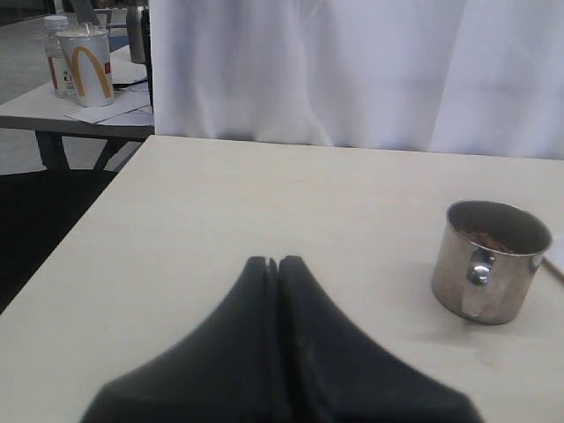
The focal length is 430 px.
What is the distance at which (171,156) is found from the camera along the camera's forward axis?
645 mm

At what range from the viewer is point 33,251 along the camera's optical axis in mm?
504

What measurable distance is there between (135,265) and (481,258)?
31.1 cm

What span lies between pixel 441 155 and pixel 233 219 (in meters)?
0.362

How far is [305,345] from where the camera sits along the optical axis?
0.073 metres

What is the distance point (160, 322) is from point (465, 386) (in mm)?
241

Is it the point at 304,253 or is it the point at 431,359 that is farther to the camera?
the point at 304,253

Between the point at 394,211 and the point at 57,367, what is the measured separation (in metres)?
0.381

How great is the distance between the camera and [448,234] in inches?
14.59

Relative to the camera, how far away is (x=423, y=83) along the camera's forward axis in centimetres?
63.8

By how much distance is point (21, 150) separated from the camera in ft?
8.003

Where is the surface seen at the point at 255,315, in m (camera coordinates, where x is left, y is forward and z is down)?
(0.005, 0.084, 0.024)

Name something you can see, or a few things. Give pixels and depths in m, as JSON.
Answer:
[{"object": "paper cup", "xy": [87, 65], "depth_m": 0.809}, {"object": "kibble mug", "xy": [490, 259], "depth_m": 0.332}, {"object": "bottle", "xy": [55, 55], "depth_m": 0.876}]

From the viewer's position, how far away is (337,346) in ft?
0.239

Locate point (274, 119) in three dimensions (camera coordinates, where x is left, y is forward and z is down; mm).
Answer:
(9, 678, -114)

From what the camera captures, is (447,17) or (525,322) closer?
(525,322)

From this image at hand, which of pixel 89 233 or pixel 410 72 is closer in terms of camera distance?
pixel 89 233

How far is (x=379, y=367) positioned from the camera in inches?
2.61
